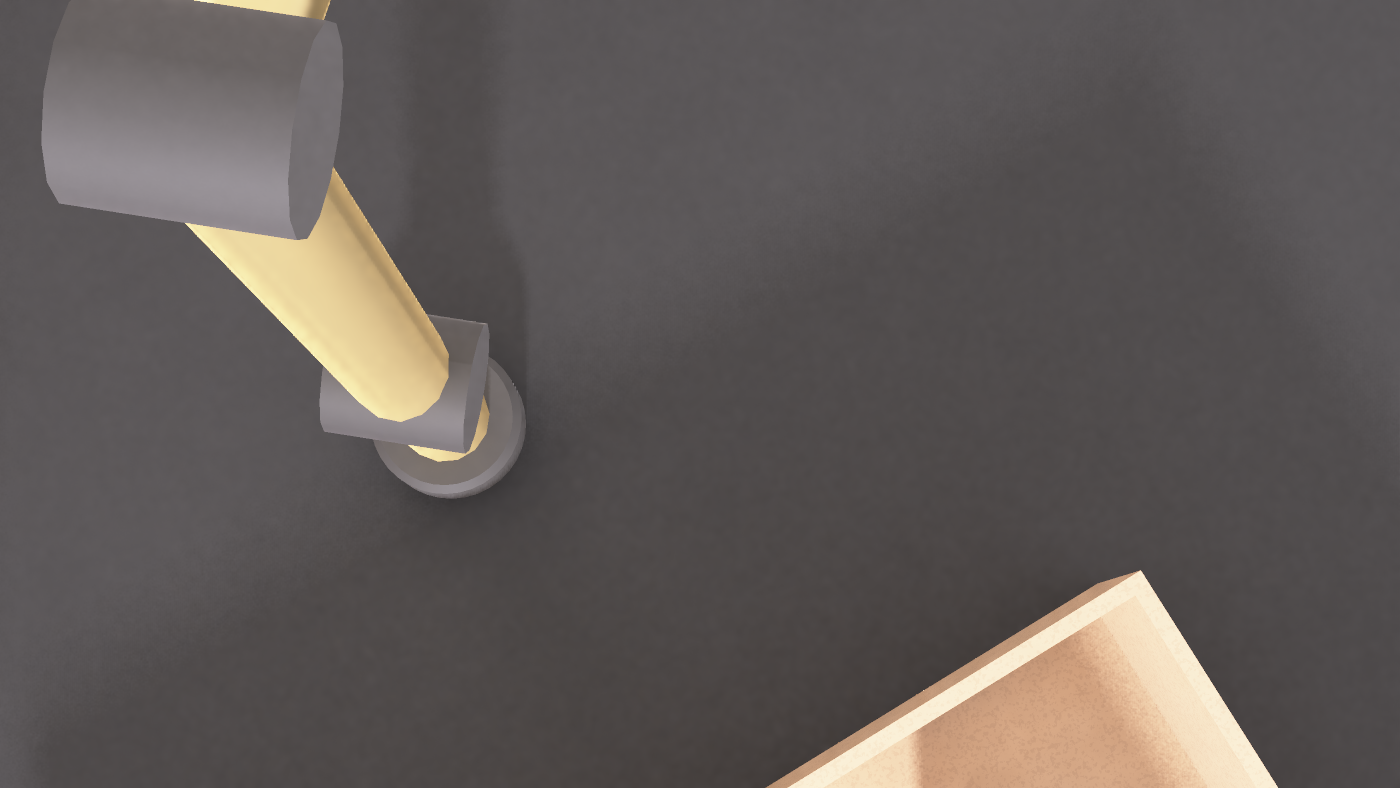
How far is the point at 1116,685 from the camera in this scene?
1149mm

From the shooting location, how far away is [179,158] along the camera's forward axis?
0.566 meters

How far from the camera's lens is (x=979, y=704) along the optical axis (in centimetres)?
114.8

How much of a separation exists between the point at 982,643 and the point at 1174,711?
0.102 metres

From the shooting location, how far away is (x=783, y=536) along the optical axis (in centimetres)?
116.3

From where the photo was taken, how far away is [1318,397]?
117.0 centimetres

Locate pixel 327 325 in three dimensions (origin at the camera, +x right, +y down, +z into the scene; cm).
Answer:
(-12.4, -2.3, 76.5)

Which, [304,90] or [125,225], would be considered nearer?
[304,90]

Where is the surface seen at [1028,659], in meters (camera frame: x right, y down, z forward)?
(0.148, 0.119, 1.035)

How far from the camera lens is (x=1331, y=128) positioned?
1.189 m

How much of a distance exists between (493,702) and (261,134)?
630 mm

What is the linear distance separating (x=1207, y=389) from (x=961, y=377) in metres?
0.125

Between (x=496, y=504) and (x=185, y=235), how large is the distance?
0.700 ft

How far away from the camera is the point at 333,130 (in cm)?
61.0

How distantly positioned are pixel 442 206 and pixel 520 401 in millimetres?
115

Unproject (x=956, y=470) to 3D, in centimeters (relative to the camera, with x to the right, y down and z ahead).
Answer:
(13.0, 3.9, 116.7)

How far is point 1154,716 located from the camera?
3.763 ft

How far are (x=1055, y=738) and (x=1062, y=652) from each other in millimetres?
43

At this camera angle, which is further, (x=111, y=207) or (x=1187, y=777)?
(x=1187, y=777)

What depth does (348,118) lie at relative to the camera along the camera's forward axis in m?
1.193

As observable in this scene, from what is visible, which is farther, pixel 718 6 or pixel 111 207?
pixel 718 6
